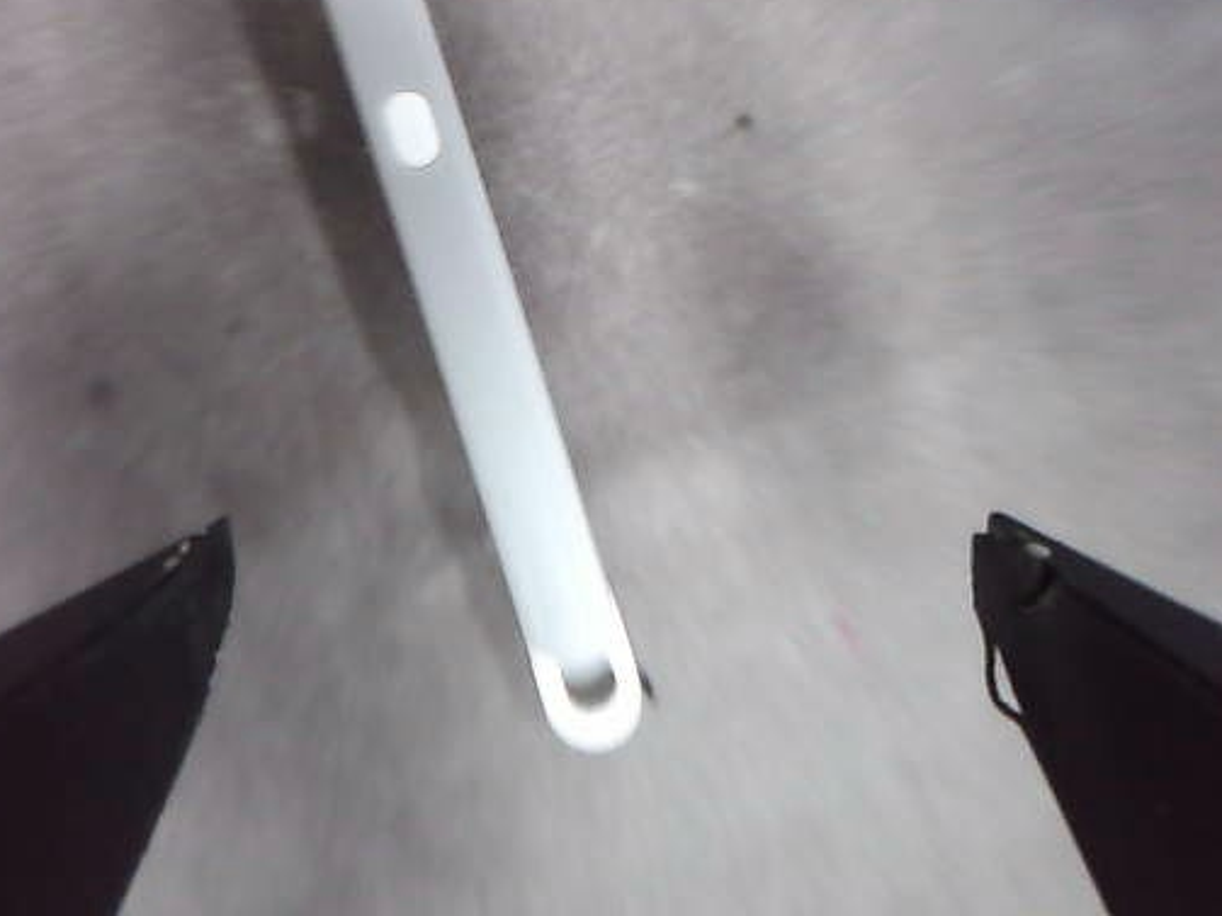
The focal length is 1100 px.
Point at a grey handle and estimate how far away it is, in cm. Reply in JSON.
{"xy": [470, 358], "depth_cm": 22.0}
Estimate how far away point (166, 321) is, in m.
0.22
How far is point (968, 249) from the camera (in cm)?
24.6
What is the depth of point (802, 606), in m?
0.23
